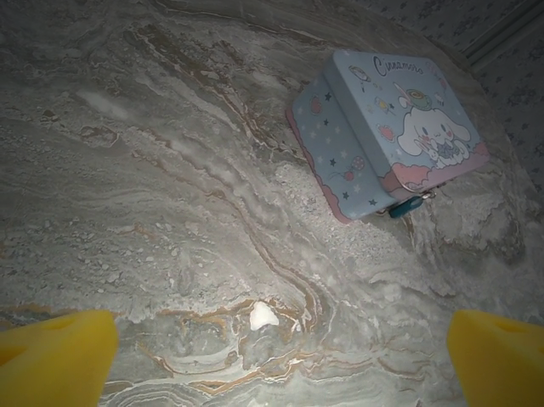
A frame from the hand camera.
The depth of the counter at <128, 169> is 8.5 inches.
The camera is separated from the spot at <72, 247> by 7.2 inches.
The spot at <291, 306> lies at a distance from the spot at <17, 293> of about 6.3 inches.
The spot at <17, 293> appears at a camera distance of 6.4 inches.
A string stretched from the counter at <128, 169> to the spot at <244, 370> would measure 5.8 inches.
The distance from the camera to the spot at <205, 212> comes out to 9.2 inches.
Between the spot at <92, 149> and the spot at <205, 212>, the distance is 3.2 inches.
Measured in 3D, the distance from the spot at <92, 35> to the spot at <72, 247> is 6.4 inches.
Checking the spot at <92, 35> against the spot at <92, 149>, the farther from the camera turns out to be the spot at <92, 35>.
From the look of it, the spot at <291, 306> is 9.4 inches from the camera.
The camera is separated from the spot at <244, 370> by 8.0 inches.
